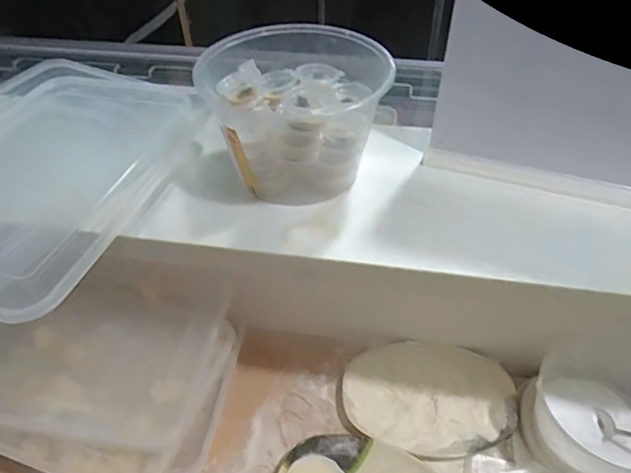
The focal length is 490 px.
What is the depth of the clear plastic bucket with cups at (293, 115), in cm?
45.7
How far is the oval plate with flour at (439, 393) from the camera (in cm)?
57.9
